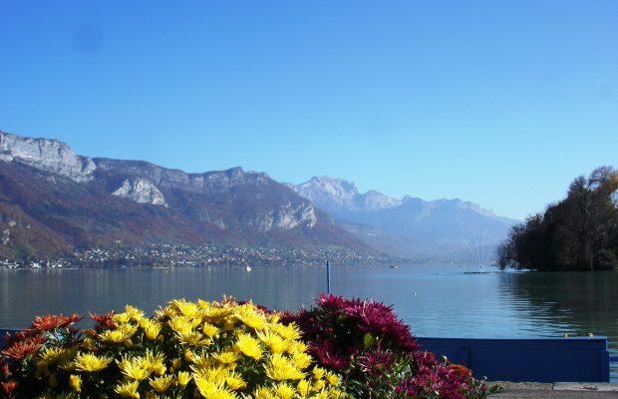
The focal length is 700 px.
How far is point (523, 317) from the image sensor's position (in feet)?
124

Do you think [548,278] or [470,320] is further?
[548,278]

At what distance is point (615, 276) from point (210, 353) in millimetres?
79481

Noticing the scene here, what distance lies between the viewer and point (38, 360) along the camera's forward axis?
415 cm

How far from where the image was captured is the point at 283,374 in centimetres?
365

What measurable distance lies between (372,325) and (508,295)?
187 ft

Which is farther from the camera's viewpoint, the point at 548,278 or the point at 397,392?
the point at 548,278

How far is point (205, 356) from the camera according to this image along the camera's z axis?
3883 millimetres

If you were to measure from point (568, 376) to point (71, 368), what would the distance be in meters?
7.64

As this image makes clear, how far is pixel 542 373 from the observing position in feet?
31.4

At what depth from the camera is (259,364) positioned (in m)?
3.85

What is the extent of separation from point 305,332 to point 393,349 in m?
0.66

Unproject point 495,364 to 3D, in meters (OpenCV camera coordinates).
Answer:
(2.62, 2.32, 9.81)

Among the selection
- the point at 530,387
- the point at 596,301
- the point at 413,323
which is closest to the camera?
the point at 530,387

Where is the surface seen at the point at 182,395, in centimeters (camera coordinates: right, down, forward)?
(-63, 99, 352)

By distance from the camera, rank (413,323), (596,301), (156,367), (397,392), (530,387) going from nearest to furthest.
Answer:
1. (156,367)
2. (397,392)
3. (530,387)
4. (413,323)
5. (596,301)

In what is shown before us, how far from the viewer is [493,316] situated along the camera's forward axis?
39.6m

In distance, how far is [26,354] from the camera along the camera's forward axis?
4.20 m

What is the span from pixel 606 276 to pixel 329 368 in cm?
7930

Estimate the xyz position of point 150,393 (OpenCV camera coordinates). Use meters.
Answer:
(-0.78, 0.96, 3.45)

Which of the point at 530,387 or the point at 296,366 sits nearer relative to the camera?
the point at 296,366

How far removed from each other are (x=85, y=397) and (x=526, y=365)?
7.37 meters

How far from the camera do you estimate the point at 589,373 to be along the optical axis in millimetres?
9484
